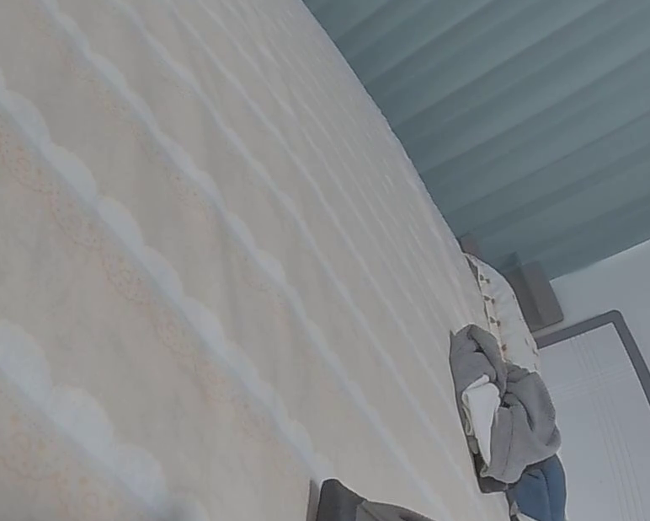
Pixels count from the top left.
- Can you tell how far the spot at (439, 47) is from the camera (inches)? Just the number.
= 56.7
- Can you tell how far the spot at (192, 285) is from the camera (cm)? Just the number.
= 18.6
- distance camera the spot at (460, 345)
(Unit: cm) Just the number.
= 67.4
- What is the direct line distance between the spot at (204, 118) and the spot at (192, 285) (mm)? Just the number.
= 132
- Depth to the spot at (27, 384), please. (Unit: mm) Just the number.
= 99
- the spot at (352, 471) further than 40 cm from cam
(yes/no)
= no
